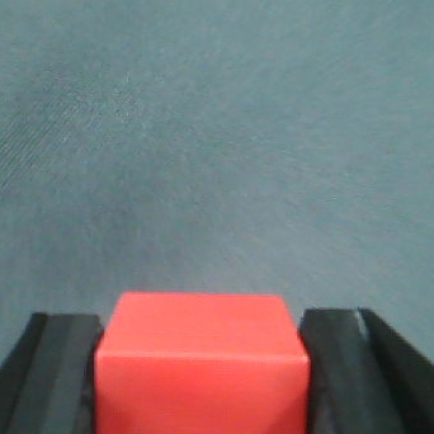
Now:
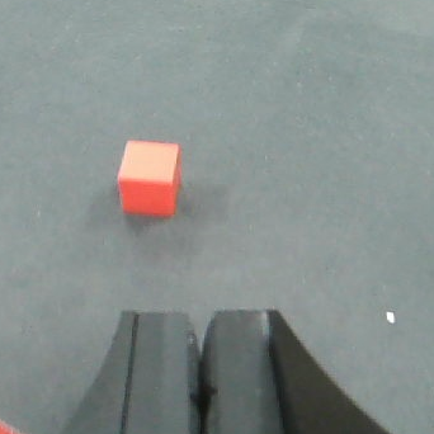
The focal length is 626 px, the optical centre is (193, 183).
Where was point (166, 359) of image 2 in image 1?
moved
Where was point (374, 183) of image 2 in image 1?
[426, 195]
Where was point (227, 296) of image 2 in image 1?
hidden
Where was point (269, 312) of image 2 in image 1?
on the gripper
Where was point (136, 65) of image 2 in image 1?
out of view
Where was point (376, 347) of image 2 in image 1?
out of view
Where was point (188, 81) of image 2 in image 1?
out of view
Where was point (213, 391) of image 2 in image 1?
on the gripper
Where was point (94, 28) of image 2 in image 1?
out of view
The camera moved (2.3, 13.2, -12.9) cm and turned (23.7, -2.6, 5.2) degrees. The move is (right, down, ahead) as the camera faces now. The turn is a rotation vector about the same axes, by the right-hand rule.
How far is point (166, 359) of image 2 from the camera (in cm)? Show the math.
In image 1: it moved, so can't triangulate
Estimated depth ≈ 10.2 cm
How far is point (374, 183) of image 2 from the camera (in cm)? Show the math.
In image 1: (426, 195)
Lens distortion: small
Without the rotation = (426, 195) rotated by (-23.7, 2.6, -5.2) degrees = (496, 448)
Parallax in y = 448 − 183 = 265 px
Pixels from centre = 448 − 183 = 265 px
Depth = (focal length × move down − pixels from centre × move ahead) ÷ parallax = (626 × 13.2 − 265 × (-12.9)) ÷ 265 = (8263.2 − (-3418.5)) ÷ 265 = 11681.7 ÷ 265 = 44.1 cm
